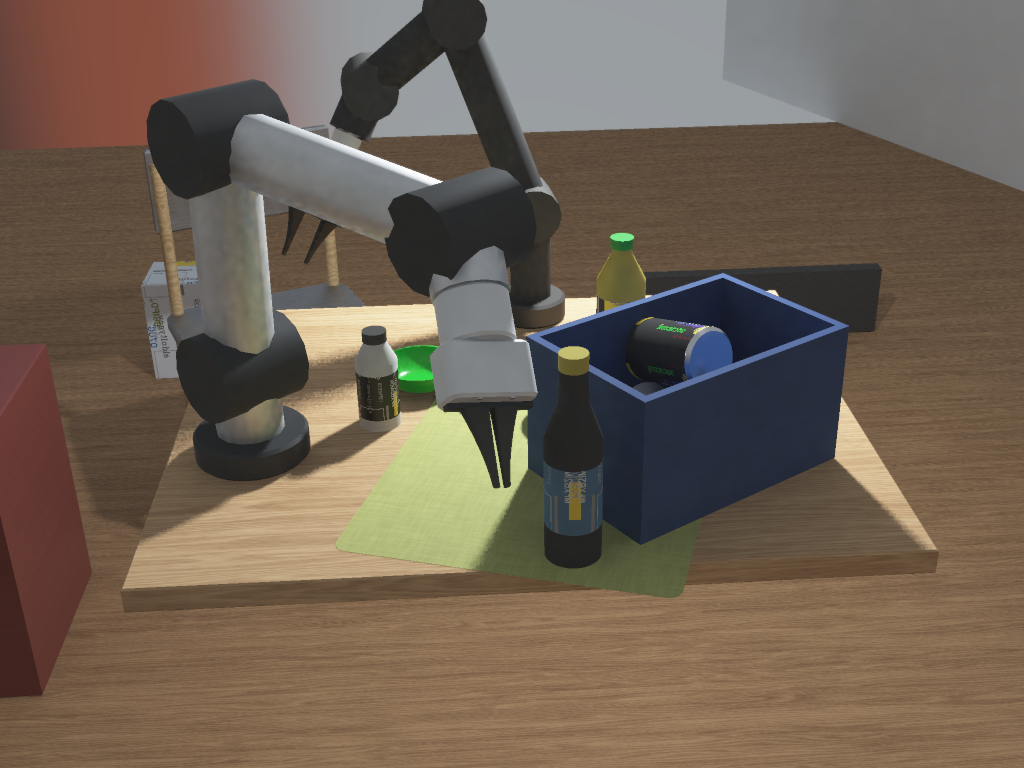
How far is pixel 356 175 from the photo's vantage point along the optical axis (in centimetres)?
126.9

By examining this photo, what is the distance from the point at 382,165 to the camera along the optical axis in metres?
1.277

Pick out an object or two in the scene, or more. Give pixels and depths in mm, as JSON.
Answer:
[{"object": "can", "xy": [675, 350], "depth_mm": 1411}]

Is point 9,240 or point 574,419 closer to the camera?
point 574,419

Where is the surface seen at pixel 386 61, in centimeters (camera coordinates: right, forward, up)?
(-16.8, 171.2, 43.2)

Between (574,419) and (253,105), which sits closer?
(574,419)

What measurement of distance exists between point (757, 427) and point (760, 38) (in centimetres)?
541.4

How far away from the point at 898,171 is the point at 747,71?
58.92 inches

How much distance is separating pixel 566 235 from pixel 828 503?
337.0 cm

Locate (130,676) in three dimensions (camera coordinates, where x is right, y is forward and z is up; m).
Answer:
(-0.755, 2.528, -0.579)

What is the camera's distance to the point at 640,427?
1287 millimetres

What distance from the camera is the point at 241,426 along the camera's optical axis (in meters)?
1.473

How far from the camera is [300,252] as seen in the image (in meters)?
4.603

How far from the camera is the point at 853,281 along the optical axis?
3826 millimetres

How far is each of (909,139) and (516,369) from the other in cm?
481.5

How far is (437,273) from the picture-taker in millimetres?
1235

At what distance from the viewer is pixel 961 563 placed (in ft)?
9.246

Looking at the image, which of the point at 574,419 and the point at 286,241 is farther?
the point at 286,241
